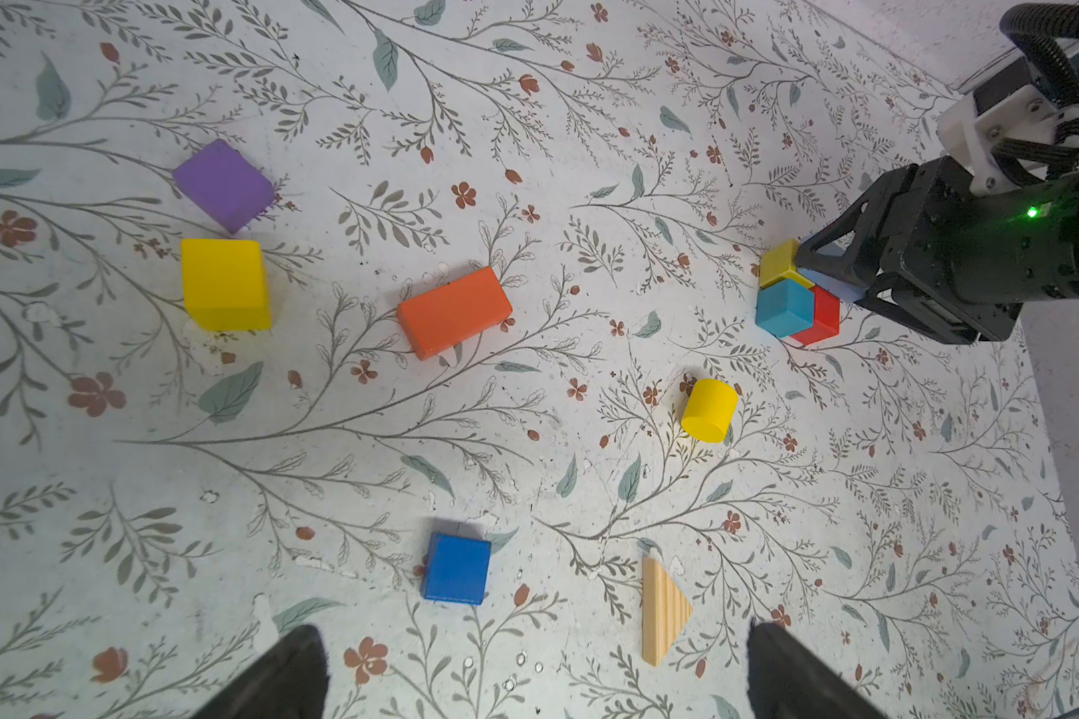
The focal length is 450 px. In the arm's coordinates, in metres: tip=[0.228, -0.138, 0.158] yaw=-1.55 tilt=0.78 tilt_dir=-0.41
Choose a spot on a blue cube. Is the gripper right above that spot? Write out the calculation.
Blue cube: at (457, 555)
Going straight down, the gripper lands at: (426, 568)
Gap right in the image ≈ 0.014 m
Gap up in the image ≈ 0.005 m
Image right, in the arm's axes = (cos(yaw), sin(yaw)) = (cos(-1.55), sin(-1.55)) = (0.021, -1.000)
Image up, in the arm's axes = (-sin(yaw), cos(yaw)) = (1.000, 0.021)
Move = gap right × image right + gap up × image up = 0.014 × (0.021, -1.000) + 0.005 × (1.000, 0.021) = (0.005, -0.014) m
New position = tip + move = (0.228, -0.138) + (0.005, -0.014) = (0.233, -0.152) m
Length of the move = √(0.005² + (-0.014)²) = 0.015 m
Lined up (within 0.02 m)? 0.015 < 0.02, so yes
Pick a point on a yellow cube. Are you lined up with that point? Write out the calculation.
Yellow cube: at (227, 292)
Going straight down, the gripper lands at: (426, 568)
Gap right in the image ≈ -0.095 m
Gap up in the image ≈ 0.113 m
Image right, in the arm's axes = (cos(yaw), sin(yaw)) = (cos(-1.55), sin(-1.55)) = (0.021, -1.000)
Image up, in the arm's axes = (-sin(yaw), cos(yaw)) = (1.000, 0.021)
Move = gap right × image right + gap up × image up = -0.095 × (0.021, -1.000) + 0.113 × (1.000, 0.021) = (0.111, 0.097) m
New position = tip + move = (0.228, -0.138) + (0.111, 0.097) = (0.339, -0.041) m
Length of the move = √(0.111² + 0.097²) = 0.147 m
Lined up (within 0.02 m)? 0.147 ≥ 0.02, so no
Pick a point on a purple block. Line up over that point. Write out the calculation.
Purple block: at (217, 178)
Going straight down, the gripper lands at: (426, 568)
Gap right in the image ≈ -0.109 m
Gap up in the image ≈ 0.173 m
Image right, in the arm's axes = (cos(yaw), sin(yaw)) = (cos(-1.55), sin(-1.55)) = (0.021, -1.000)
Image up, in the arm's axes = (-sin(yaw), cos(yaw)) = (1.000, 0.021)
Move = gap right × image right + gap up × image up = -0.109 × (0.021, -1.000) + 0.173 × (1.000, 0.021) = (0.171, 0.113) m
New position = tip + move = (0.228, -0.138) + (0.171, 0.113) = (0.399, -0.025) m
Length of the move = √(0.171² + 0.113²) = 0.205 m
Lined up before moving (within 0.02 m)? 0.205 ≥ 0.02, so no
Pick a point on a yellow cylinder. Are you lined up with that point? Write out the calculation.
Yellow cylinder: at (714, 400)
Going straight down, the gripper lands at: (426, 568)
Gap right in the image ≈ 0.181 m
Gap up in the image ≈ 0.092 m
Image right, in the arm's axes = (cos(yaw), sin(yaw)) = (cos(-1.55), sin(-1.55)) = (0.021, -1.000)
Image up, in the arm's axes = (-sin(yaw), cos(yaw)) = (1.000, 0.021)
Move = gap right × image right + gap up × image up = 0.181 × (0.021, -1.000) + 0.092 × (1.000, 0.021) = (0.096, -0.179) m
New position = tip + move = (0.228, -0.138) + (0.096, -0.179) = (0.324, -0.317) m
Length of the move = √(0.096² + (-0.179)²) = 0.203 m
Lined up (within 0.02 m)? 0.203 ≥ 0.02, so no
